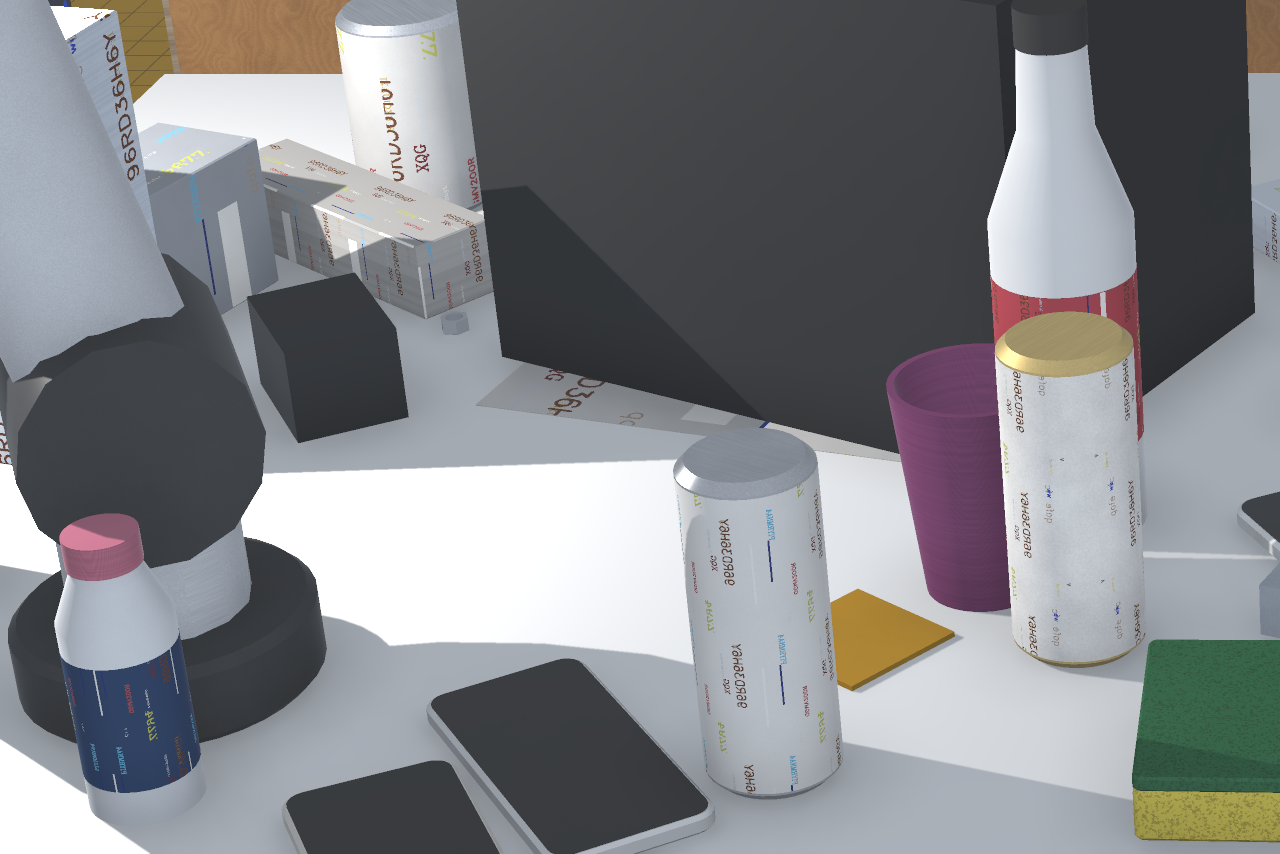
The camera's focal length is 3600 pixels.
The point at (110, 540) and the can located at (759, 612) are 0.25 metres apart.
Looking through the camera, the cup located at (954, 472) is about 1.44 metres away.
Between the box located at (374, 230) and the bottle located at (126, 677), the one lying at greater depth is the box.
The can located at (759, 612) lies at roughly 1.32 metres from the camera.
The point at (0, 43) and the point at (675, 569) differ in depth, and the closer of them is the point at (0, 43).
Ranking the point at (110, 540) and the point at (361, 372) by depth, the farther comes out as the point at (361, 372).
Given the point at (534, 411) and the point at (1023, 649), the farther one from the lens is the point at (534, 411).
